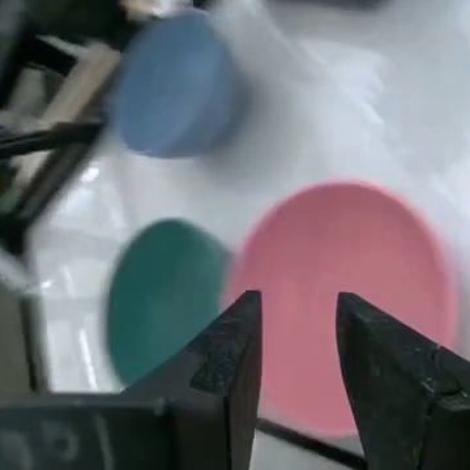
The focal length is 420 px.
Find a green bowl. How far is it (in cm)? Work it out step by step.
Position in the image: (167, 281)
Opposite edges: (108, 344), (215, 237)
Size in the image = sqrt((215 - 108)**2 + (344 - 237)**2) = 151 px
Actual size ~ 14.0 cm
Depth = focal length * actual size / size in the image = 420 * 14.0 / 151 = 38.9 cm
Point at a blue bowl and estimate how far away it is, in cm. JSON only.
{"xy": [182, 90], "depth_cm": 46.1}
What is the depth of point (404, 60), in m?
0.348
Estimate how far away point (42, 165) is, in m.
0.645
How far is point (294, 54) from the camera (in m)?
0.420
